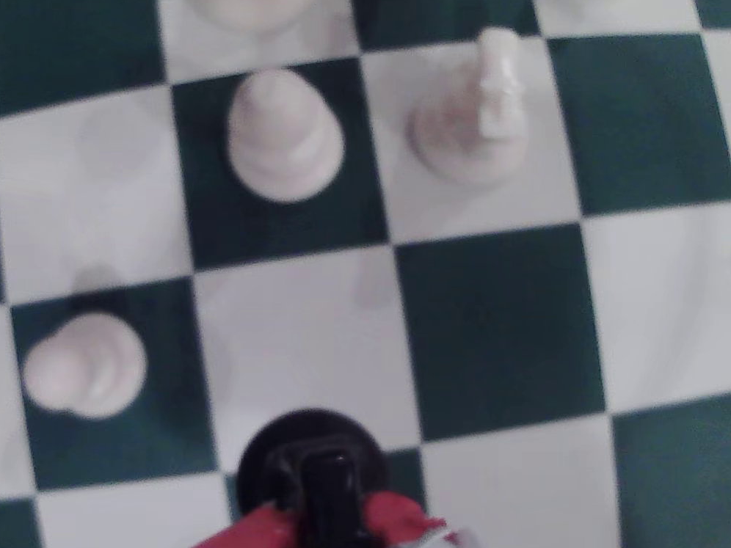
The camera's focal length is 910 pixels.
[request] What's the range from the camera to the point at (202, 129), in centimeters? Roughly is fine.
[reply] Approximately 17 cm.
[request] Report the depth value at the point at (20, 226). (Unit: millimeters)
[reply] It's 166 mm away.
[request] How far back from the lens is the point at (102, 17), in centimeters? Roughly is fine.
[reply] Somewhere near 17 cm.
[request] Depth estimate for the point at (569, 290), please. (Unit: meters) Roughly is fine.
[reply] Roughly 0.17 m.
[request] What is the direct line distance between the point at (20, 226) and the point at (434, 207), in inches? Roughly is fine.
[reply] Around 3 in.
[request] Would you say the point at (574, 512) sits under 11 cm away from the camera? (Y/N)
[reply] N
